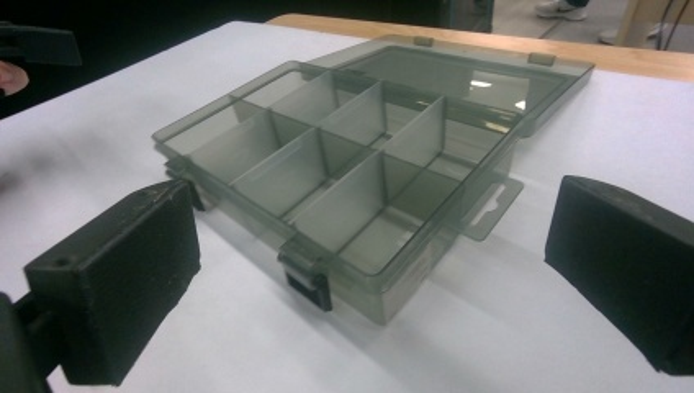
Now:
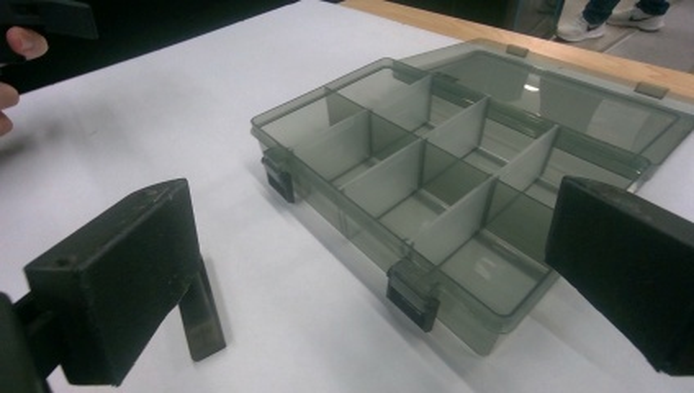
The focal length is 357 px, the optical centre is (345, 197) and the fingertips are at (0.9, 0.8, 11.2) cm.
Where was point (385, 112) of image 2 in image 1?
[286, 109]
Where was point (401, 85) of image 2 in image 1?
[304, 84]
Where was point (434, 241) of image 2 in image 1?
[324, 220]
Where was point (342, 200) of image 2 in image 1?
[233, 195]
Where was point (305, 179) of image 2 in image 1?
[207, 184]
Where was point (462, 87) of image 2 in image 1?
[368, 79]
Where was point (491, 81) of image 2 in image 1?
[401, 71]
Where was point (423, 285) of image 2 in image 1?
[306, 262]
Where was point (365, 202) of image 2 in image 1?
[266, 197]
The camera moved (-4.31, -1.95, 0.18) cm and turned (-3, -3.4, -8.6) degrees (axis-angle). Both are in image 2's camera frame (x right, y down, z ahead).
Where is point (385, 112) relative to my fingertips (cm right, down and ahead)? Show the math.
Same point in image 1: (286, 109)
Lens distortion: small
Without the rotation = (286, 109) rotated by (3, 3.4, 8.6) degrees = (322, 83)
Shift in x = 322 - 385 = -63 px
Pixels from centre = 322 - 345 = -23 px
Depth = (focal length * move right - pixels from centre * move ahead) / shift = (357 * (-4.31) - (-23) * 0.18) / (-63) = (-1538.67 - (-4.14)) / (-63) = -1534.53 / (-63) = 24.4 cm
Right of the camera = (x - centre x) * depth / focal length = (385 - 345) * 24.4 / 357 = 2.7 cm
Down from the camera = (y - centre y) * depth / focal length = (112 - 197) * 24.4 / 357 = -5.8 cm
Offset = (right, down, depth) - fingertips = (2.7, -5.8, 24.4) - (0.9, 0.8, 11.2) = (1.8, -6.6, 13.2) cm
Between the fingers? no
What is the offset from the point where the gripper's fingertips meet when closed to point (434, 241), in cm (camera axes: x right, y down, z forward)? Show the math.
Same point in image 1: (324, 220)
Lens distortion: small
Without the rotation = (324, 220) rotated by (3, 3.4, 8.6) degrees = (343, 200)
Shift in x = 343 - 434 = -91 px
Pixels from centre = 343 - 345 = -2 px
Depth = (focal length * move right - pixels from centre * move ahead) / shift = (357 * (-4.31) - (-2) * 0.18) / (-91) = (-1538.67 - (-0.36)) / (-91) = -1538.31 / (-91) = 16.9 cm
Right of the camera = (x - centre x) * depth / focal length = (434 - 345) * 16.9 / 357 = 4.2 cm
Down from the camera = (y - centre y) * depth / focal length = (241 - 197) * 16.9 / 357 = 2.1 cm
Offset = (right, down, depth) - fingertips = (4.2, 2.1, 16.9) - (0.9, 0.8, 11.2) = (3.3, 1.3, 5.7) cm
Between the fingers? no
